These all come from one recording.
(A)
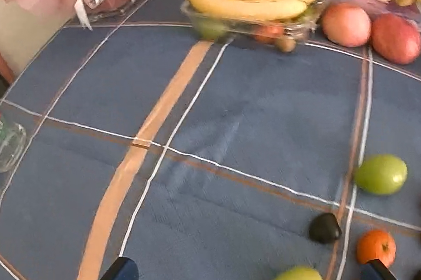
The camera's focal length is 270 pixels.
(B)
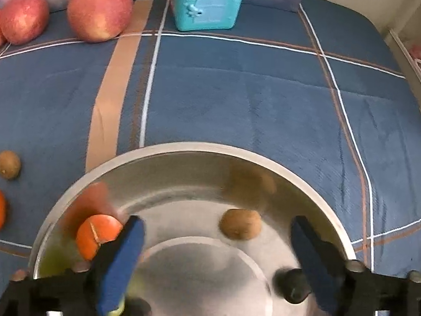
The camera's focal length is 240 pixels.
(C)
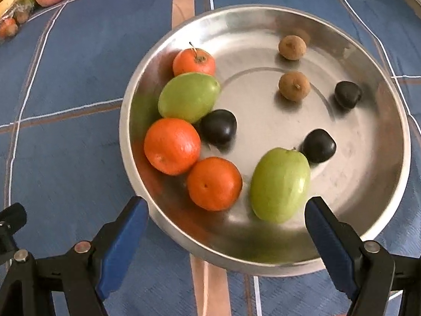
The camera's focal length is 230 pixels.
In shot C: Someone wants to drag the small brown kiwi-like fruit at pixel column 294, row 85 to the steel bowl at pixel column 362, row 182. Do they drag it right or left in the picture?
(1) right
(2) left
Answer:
1
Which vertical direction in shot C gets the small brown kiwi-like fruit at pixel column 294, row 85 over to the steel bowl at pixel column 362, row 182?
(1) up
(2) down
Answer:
2
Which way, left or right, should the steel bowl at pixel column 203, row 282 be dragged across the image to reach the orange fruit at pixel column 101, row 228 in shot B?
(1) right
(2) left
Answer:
2
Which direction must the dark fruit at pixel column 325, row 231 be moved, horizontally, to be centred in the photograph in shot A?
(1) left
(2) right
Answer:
1
